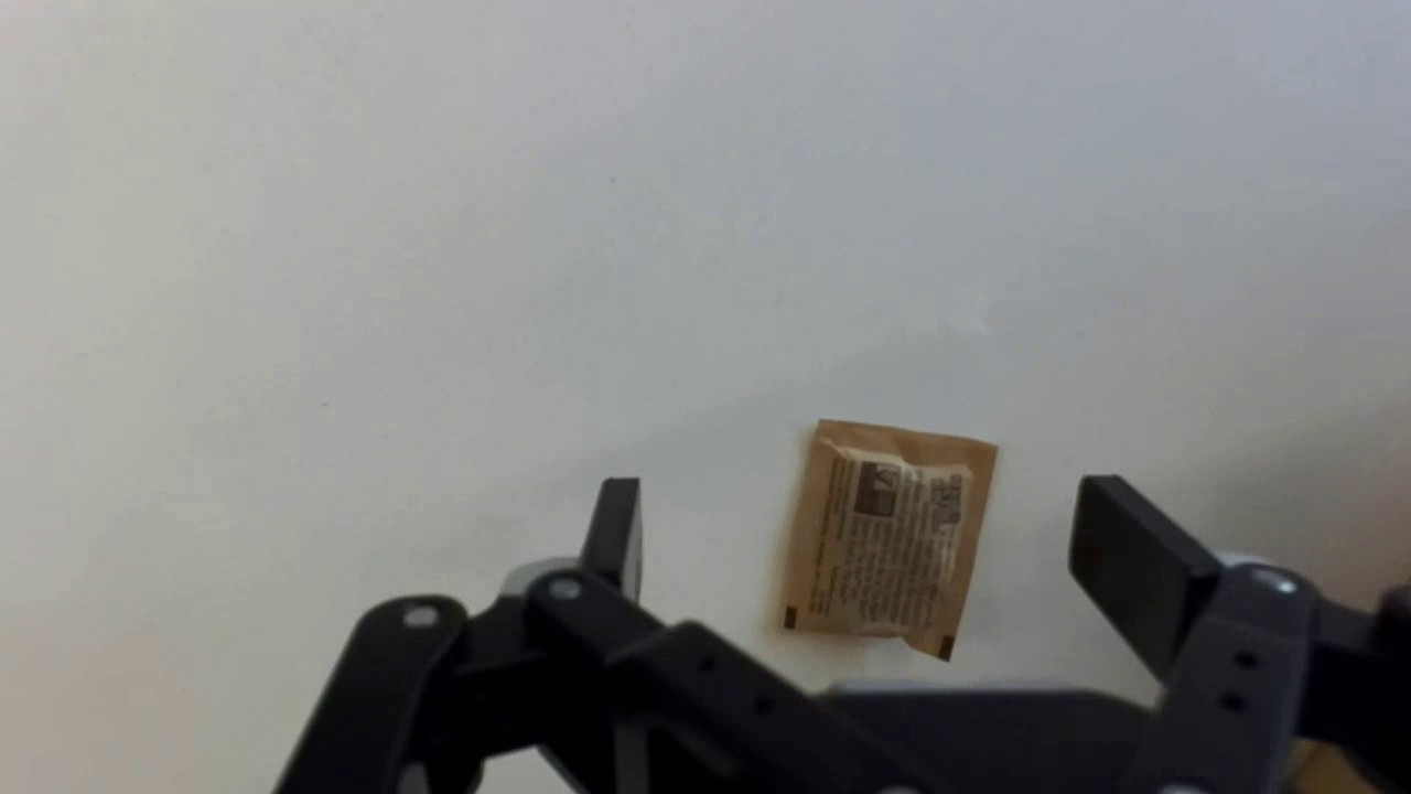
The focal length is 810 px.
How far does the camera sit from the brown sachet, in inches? 8.9
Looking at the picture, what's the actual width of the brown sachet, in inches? 2.1
